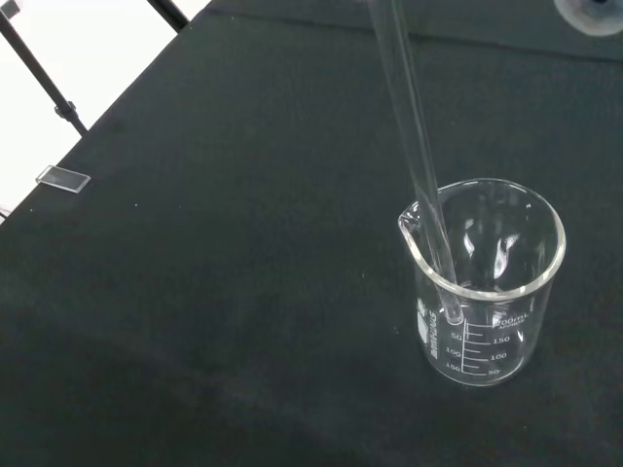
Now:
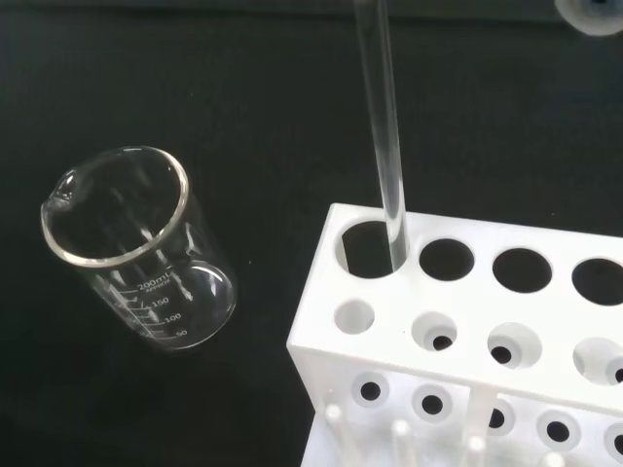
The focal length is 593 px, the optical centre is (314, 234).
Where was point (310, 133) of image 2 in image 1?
[593, 179]
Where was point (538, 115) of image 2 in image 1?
out of view
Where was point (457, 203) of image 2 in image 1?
out of view
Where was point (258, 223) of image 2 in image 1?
hidden
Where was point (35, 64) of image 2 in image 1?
[291, 80]
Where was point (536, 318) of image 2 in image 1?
out of view
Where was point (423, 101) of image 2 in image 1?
out of view
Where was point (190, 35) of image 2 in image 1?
[447, 66]
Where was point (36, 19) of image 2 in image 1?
[286, 37]
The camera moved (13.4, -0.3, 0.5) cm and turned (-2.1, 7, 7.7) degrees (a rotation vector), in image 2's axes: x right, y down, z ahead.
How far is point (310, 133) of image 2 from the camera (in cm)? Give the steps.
In image 1: (593, 179)
Lens distortion: small
With the camera's turn undone = (593, 179) rotated by (2.1, -7, -7.7) degrees = (500, 129)
Disparity in x = 500 - 310 = 190 px
Pixels from centre = 500 - 314 = 186 px
Depth = (focal length * move right - pixels from centre * move ahead) / disparity = (593 * 13.4 - 186 * 0.5) / 190 = (7946.2 - 93) / 190 = 7853.2 / 190 = 41.3 cm
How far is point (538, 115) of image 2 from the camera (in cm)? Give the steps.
In image 1: out of view, so can't triangulate
Estimated depth ~ 39.8 cm
